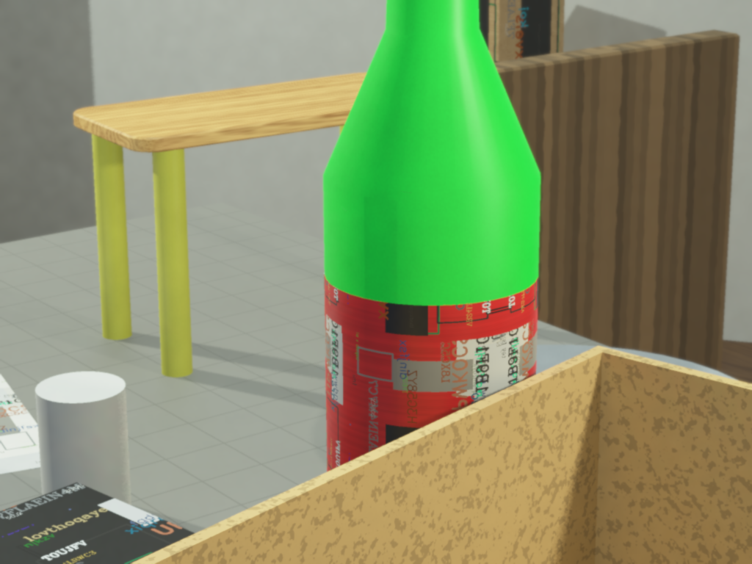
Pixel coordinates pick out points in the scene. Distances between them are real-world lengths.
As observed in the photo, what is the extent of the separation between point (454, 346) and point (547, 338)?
426 mm

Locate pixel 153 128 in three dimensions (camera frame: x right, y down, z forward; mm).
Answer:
(-117, -81, 940)

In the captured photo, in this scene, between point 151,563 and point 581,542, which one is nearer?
point 151,563

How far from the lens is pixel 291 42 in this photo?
394.5cm

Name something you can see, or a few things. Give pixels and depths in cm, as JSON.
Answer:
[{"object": "cylinder", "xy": [84, 433], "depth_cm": 76.2}]

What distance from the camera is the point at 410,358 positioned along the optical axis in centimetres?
60.4

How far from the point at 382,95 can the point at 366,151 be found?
2.0cm

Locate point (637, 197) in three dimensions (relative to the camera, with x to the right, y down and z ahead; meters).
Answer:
(0.398, -0.129, 2.716)

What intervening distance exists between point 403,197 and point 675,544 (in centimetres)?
16.6

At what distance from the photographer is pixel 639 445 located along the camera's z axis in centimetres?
64.0

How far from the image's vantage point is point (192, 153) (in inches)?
161.24

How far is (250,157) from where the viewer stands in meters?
4.055

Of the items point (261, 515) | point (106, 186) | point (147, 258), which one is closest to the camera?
point (261, 515)

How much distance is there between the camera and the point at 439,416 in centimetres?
60.9

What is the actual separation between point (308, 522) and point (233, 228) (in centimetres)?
73.3

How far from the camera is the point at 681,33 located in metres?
3.682

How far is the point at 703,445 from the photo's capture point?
622mm
